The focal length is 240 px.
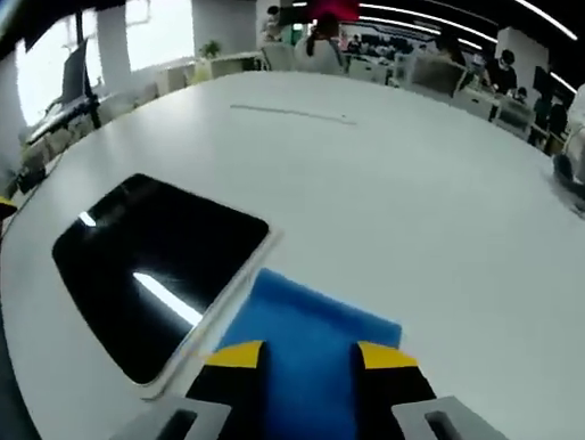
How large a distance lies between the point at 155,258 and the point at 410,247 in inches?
8.19

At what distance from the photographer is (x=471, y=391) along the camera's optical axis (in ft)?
0.29

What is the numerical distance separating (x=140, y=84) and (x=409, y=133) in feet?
17.22

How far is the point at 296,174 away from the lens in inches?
10.28

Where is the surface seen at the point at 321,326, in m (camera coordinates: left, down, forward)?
(-0.015, 0.056, 0.116)

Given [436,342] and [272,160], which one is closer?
[436,342]

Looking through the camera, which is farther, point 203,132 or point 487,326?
point 203,132

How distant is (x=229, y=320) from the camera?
137 millimetres

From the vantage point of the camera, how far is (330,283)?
159mm

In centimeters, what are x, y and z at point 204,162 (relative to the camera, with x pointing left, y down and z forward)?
(11.4, -7.5, 29.0)

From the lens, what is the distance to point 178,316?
13.1 cm

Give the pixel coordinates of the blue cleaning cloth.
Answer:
(304,373)

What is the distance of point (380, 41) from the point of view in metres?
4.13

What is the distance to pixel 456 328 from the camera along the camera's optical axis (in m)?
0.12

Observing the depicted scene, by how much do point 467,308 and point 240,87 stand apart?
808mm

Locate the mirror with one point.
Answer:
(155, 270)

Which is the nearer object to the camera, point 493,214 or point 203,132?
point 493,214

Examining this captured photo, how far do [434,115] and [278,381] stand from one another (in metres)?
0.68

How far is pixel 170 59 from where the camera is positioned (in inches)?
150.02
